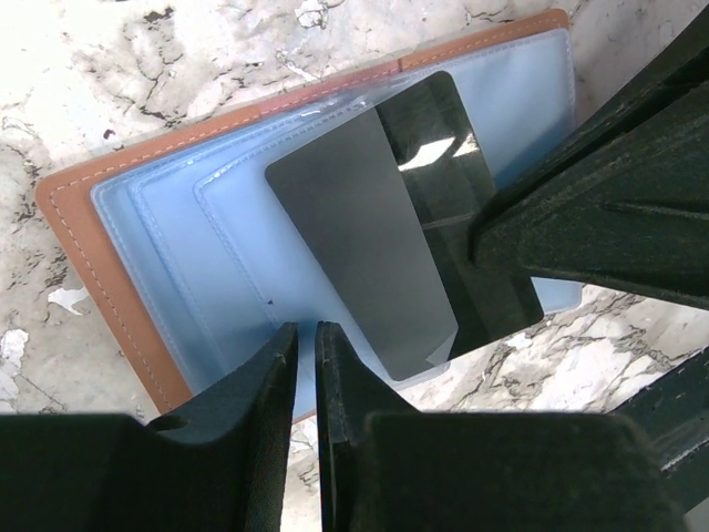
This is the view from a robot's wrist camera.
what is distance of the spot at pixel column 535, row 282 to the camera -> 175 millimetres
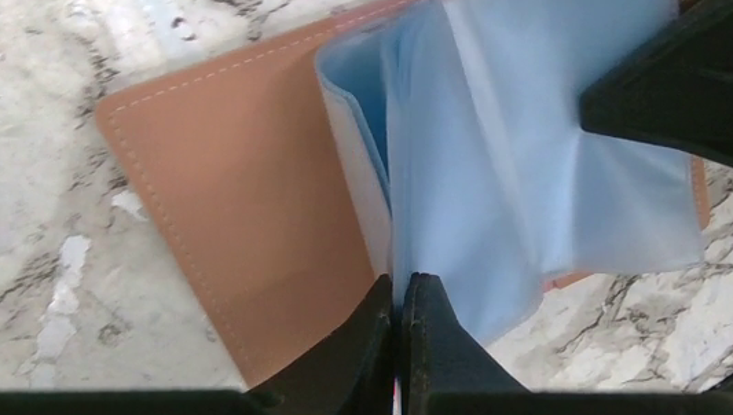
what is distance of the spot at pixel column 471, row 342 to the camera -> 96 millimetres
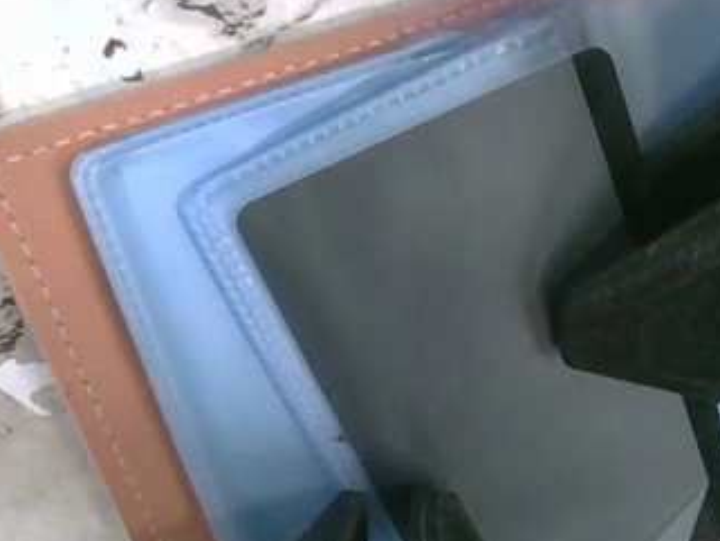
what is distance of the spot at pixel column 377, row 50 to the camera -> 137 millimetres
